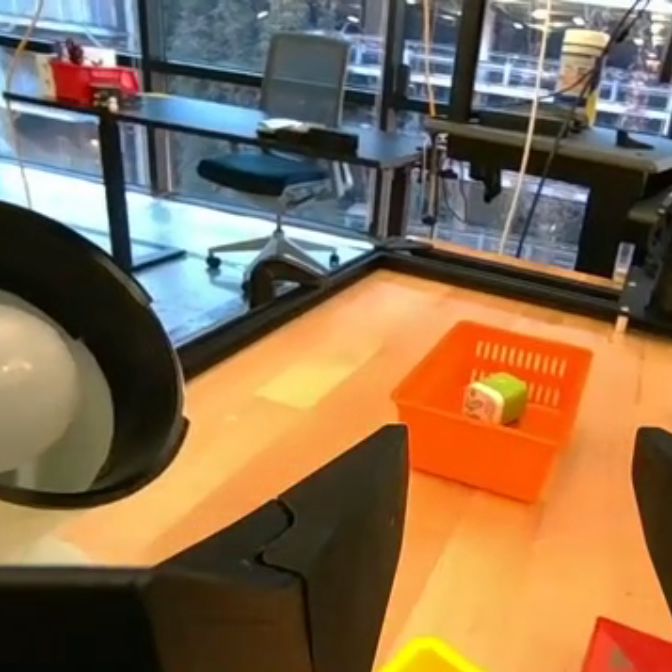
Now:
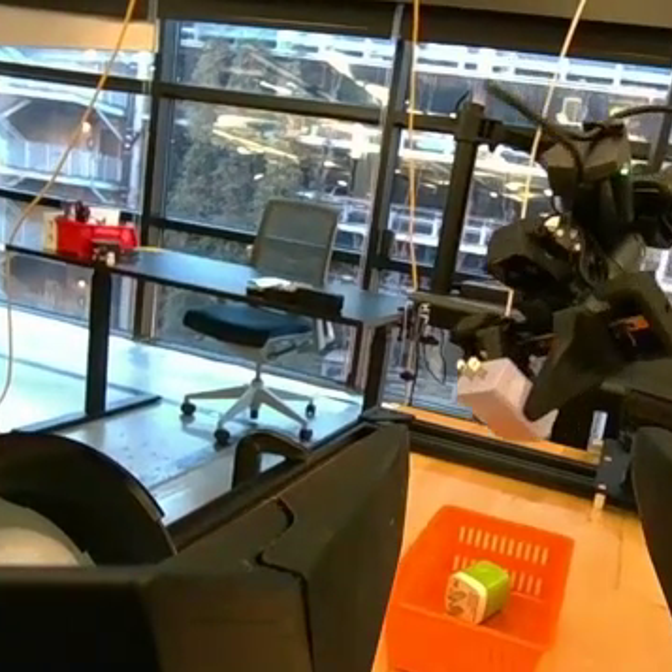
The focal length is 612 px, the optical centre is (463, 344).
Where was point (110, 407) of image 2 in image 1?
[136, 262]
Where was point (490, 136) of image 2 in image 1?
out of view
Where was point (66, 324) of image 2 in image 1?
[85, 182]
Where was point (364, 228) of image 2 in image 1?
[378, 68]
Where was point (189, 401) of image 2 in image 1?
[213, 255]
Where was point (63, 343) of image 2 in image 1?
[83, 200]
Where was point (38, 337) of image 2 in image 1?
[60, 196]
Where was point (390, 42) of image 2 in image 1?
out of view
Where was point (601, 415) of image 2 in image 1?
[628, 246]
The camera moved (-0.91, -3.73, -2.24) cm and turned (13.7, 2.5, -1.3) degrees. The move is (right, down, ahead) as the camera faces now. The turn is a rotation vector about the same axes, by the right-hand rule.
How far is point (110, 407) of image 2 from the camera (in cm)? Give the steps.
In image 1: (136, 262)
Lens distortion: small
With the camera's turn undone = (136, 262) rotated by (-13.7, -2.5, 1.3) degrees = (103, 401)
Disparity in x = 103 - 110 = -7 px, too small to triangulate
Depth by eye ≈ 294.9 cm
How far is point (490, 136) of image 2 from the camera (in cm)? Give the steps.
In image 1: out of view, so can't triangulate
Depth by eye ≈ 129.4 cm
